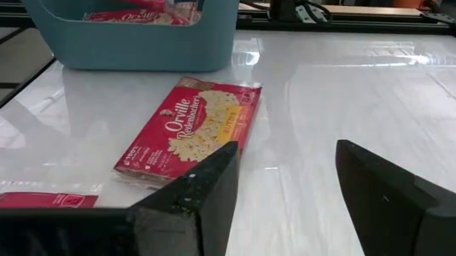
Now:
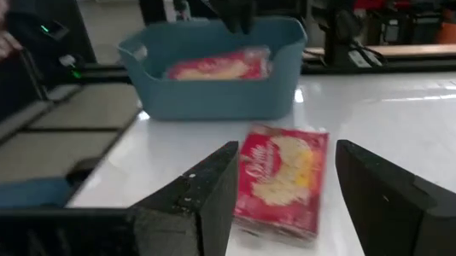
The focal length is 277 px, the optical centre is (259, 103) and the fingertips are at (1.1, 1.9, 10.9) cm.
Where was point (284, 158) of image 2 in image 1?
[209, 112]
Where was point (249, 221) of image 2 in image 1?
[159, 178]
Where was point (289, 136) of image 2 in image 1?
[219, 90]
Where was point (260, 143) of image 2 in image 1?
[185, 97]
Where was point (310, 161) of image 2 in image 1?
[236, 116]
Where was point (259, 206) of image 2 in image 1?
[172, 163]
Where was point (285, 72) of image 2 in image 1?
[218, 19]
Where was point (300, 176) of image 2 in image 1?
[223, 131]
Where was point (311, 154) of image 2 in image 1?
[239, 109]
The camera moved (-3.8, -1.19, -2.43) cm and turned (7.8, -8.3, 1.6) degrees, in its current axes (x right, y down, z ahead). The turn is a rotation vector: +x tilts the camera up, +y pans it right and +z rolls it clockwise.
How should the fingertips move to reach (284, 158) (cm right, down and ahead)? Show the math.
Same point in image 1: (209, 112)
Lens distortion: small
Corrected for the turn = (209, 112) rotated by (-7.8, 8.3, -1.6) degrees = (250, 151)
Parallax in x = 250 - 284 = -34 px
Pixels from centre = 250 - 259 = -9 px
Depth = (focal length × move right - pixels from centre × move ahead) / parallax = (277 × (-3.8) - (-9) × (-2.43)) / (-34) = (-1052.6 - 21.87) / (-34) = -1074.47 / (-34) = 31.6 cm
Right of the camera = (x - centre x) × depth / focal length = (284 - 259) × 31.6 / 277 = 2.9 cm
Down from the camera = (y - centre y) × depth / focal length = (158 - 103) × 31.6 / 277 = 6.3 cm
From the fingertips = (right, down, depth) - fingertips = (2.9, 6.3, 31.6) - (1.1, 1.9, 10.9) = (1.8, 4.4, 20.7) cm
If I closed now, would that point be between the fingertips? no
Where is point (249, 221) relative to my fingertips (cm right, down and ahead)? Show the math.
Same point in image 1: (159, 178)
Lens distortion: small
Corrected for the turn = (159, 178) rotated by (-7.8, 8.3, -1.6) degrees = (201, 219)
Parallax in x = 201 - 249 = -48 px
Pixels from centre = 201 - 259 = -58 px
Depth = (focal length × move right - pixels from centre × move ahead) / parallax = (277 × (-3.8) - (-58) × (-2.43)) / (-48) = (-1052.6 - 140.94) / (-48) = -1193.54 / (-48) = 24.9 cm
Right of the camera = (x - centre x) × depth / focal length = (249 - 259) × 24.9 / 277 = -0.9 cm
Down from the camera = (y - centre y) × depth / focal length = (221 - 103) × 24.9 / 277 = 10.6 cm
From the fingertips = (right, down, depth) - fingertips = (-0.9, 10.6, 24.9) - (1.1, 1.9, 10.9) = (-2.0, 8.7, 14.0) cm
If I closed now, would that point be between the fingertips? no
